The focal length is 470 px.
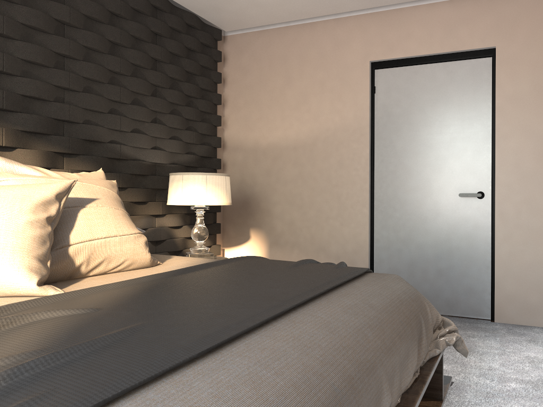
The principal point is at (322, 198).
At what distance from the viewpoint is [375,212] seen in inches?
156

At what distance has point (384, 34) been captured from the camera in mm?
3883

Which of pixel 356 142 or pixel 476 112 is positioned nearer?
pixel 476 112

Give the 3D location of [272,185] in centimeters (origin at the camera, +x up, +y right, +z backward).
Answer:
(13, -46, -430)

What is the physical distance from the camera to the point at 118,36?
320 centimetres

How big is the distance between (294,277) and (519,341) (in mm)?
2009

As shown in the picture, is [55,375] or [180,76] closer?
[55,375]

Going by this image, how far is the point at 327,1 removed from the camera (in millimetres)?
3708

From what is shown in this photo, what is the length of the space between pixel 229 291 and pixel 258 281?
189mm

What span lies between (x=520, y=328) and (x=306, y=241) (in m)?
1.85

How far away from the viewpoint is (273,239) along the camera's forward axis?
429 centimetres

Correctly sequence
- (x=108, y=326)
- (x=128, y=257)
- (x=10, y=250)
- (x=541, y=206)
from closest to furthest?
(x=108, y=326)
(x=10, y=250)
(x=128, y=257)
(x=541, y=206)

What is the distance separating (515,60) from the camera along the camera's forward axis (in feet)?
11.4

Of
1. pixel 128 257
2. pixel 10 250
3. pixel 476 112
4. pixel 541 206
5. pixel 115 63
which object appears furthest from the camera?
pixel 476 112

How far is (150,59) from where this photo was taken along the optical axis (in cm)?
351

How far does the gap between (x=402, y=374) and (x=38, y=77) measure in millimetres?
2580

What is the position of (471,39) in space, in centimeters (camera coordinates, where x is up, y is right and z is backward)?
(123, 115, -361)

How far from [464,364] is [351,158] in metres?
1.96

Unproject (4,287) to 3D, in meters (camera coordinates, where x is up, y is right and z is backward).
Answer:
(-0.26, -0.95, -1.39)

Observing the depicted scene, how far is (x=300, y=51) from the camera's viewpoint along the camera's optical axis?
4.19m

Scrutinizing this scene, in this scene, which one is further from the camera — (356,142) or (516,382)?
(356,142)

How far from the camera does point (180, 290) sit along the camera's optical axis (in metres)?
1.46

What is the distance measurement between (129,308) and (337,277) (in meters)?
0.82
